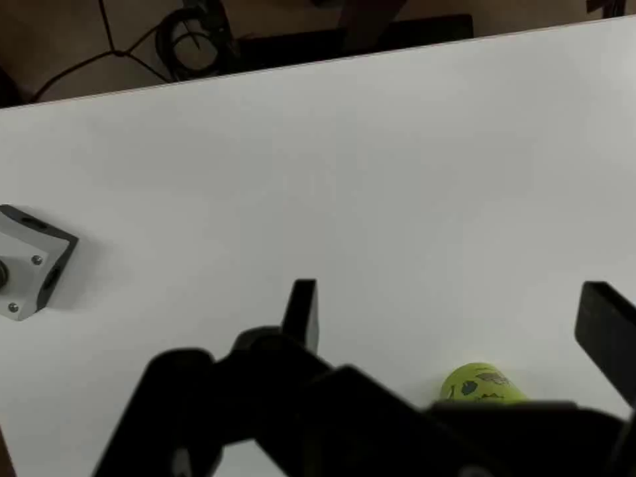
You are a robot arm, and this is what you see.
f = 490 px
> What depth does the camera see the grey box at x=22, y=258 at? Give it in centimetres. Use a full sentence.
Looking through the camera, the grey box at x=22, y=258 is about 45.2cm away.
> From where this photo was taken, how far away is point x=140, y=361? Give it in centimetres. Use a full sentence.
In camera coordinates, point x=140, y=361 has a depth of 52.1cm.
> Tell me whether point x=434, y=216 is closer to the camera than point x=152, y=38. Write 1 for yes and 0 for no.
1
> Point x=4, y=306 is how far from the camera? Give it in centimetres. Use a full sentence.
In this image, the depth of point x=4, y=306 is roughly 46.3cm.
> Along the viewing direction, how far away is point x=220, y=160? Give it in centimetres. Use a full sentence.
Point x=220, y=160 has a depth from the camera of 49.1cm.
